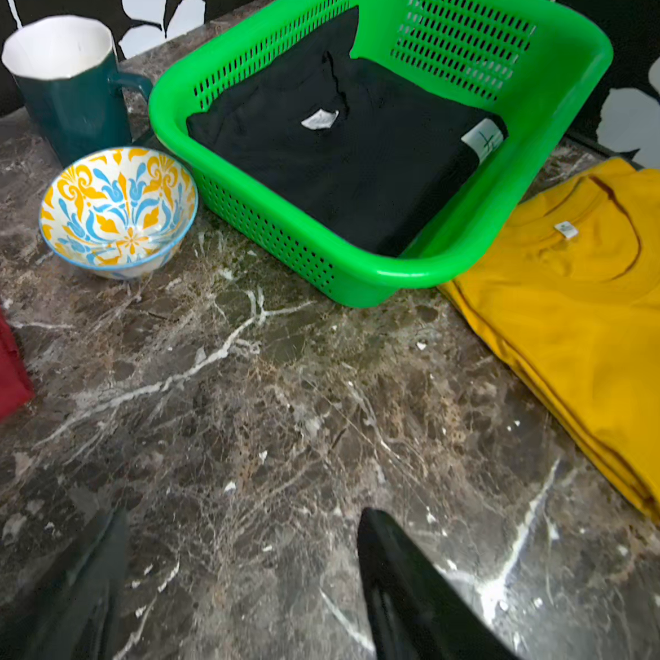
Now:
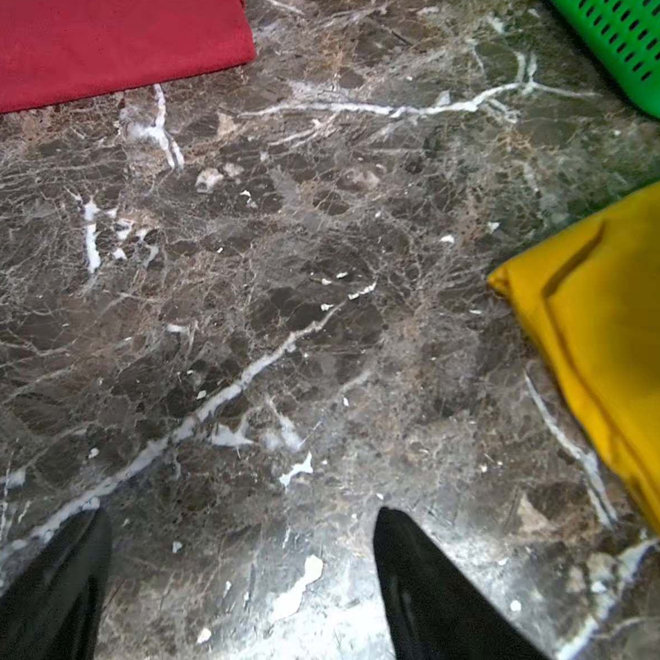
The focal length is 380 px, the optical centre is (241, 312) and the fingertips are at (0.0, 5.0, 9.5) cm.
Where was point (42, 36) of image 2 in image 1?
out of view
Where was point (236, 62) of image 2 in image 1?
[19, 404]
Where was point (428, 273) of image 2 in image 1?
[221, 529]
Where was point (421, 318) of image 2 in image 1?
[224, 579]
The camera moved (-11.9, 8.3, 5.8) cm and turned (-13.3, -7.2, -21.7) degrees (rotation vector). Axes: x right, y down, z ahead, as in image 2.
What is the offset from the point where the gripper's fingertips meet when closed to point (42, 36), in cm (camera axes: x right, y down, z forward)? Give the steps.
Same point in image 1: out of view, so can't triangulate
Depth by eye: about 21.8 cm
Right of the camera: about -11.5 cm
Down from the camera: about -14.8 cm
Offset = (right, down, depth) - fingertips = (-11.5, -14.8, 21.8) - (0.0, 5.0, 9.5) = (-11.5, -19.8, 12.3) cm
Between the fingers? no
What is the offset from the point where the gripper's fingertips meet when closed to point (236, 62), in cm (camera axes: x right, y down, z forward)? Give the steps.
Same point in image 1: (19, 404)
Lens distortion: small, but non-square pixels can throw off triangulation
Depth by eye: about 22.9 cm
Right of the camera: about -0.3 cm
Down from the camera: about -14.1 cm
Offset = (right, down, depth) - fingertips = (-0.3, -14.1, 22.9) - (0.0, 5.0, 9.5) = (-0.3, -19.1, 13.4) cm
Between the fingers? no
